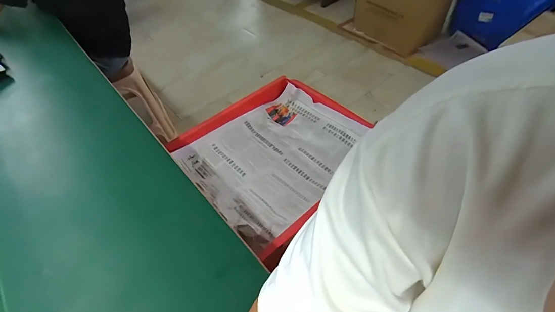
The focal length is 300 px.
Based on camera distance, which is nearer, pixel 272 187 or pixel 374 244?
pixel 374 244

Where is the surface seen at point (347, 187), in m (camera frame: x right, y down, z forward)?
(0.054, 0.025, 0.231)

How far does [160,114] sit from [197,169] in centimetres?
85.3

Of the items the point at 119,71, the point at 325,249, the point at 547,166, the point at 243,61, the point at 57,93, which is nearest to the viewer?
the point at 547,166

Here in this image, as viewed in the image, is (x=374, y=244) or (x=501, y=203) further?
(x=374, y=244)

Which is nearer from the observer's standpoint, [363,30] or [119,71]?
[119,71]

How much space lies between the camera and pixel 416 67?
62.39 inches

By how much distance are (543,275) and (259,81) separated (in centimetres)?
181.5

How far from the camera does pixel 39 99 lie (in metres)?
0.705

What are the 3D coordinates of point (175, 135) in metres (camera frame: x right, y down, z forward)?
(-0.552, -0.114, 1.613)

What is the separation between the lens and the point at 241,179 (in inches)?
30.24

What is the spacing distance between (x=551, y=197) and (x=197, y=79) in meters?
1.766

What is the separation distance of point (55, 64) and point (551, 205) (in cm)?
100.5

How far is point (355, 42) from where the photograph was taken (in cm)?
202.7

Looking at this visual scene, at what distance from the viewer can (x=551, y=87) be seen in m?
0.147

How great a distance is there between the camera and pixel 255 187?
0.753 metres

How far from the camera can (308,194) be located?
0.717 m

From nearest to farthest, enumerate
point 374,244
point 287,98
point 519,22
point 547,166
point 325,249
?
point 547,166 → point 374,244 → point 325,249 → point 287,98 → point 519,22

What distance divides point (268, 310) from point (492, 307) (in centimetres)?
18.4

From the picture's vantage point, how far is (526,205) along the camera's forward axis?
158mm

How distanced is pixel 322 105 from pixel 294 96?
3.99 inches

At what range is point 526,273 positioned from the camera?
0.183m

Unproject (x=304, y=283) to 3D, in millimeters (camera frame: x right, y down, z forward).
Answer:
(24, 112, 260)
